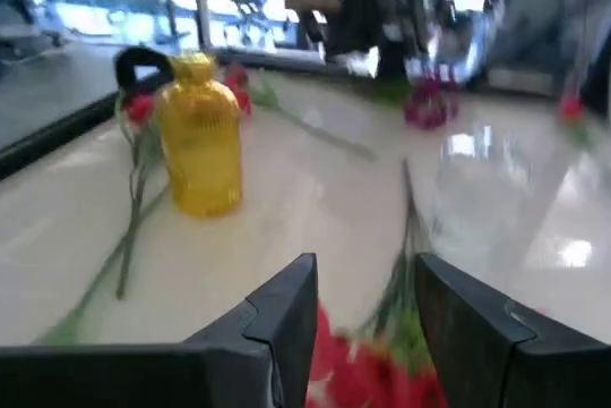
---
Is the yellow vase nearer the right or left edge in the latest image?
Left.
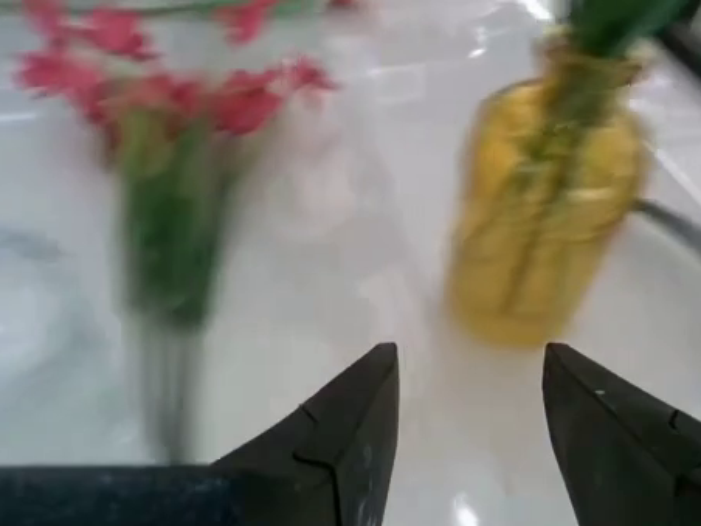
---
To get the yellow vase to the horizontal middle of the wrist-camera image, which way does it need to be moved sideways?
Left.
